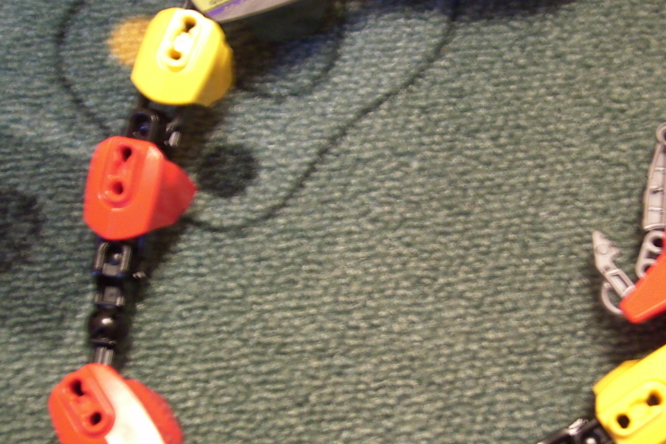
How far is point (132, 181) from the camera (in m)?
0.248
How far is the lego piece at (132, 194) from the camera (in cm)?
25.8
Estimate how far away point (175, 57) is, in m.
0.251
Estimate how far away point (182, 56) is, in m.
0.251
